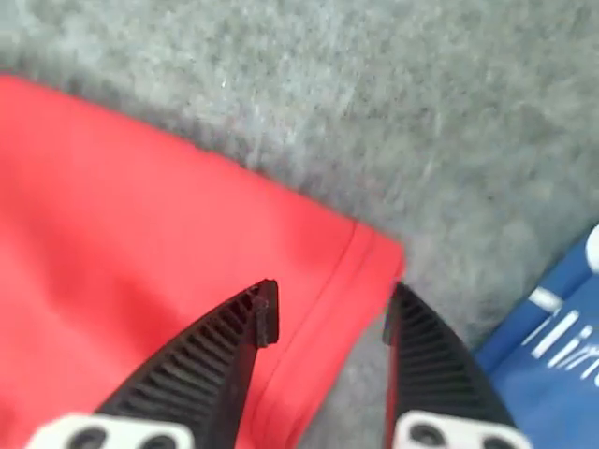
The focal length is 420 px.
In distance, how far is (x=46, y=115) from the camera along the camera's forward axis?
0.136m

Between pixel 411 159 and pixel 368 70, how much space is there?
0.034 m

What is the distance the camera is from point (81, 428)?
0.071 m

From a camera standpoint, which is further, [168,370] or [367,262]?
[367,262]

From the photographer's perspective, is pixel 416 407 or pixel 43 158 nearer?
pixel 416 407

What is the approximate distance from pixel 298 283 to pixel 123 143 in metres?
0.076

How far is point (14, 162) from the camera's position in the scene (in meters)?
0.140

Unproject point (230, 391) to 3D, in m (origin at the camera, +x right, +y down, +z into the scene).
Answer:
(-0.014, 0.037, 0.091)

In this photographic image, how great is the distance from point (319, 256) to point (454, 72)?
7.6cm

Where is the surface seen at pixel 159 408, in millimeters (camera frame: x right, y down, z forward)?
(-25, 35, 80)

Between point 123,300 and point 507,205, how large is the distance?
14.3 cm

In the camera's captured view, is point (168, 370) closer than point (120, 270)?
Yes

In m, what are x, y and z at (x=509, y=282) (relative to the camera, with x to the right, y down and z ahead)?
(0.082, 0.024, 0.164)

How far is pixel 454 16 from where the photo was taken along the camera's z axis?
133 mm

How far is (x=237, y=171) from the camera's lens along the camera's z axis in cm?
14.2

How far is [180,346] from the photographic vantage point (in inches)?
3.82

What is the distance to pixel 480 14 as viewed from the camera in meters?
0.133

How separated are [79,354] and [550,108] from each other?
0.605 feet

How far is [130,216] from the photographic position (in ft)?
0.483

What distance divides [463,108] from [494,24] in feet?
0.086

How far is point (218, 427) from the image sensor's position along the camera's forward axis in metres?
0.082
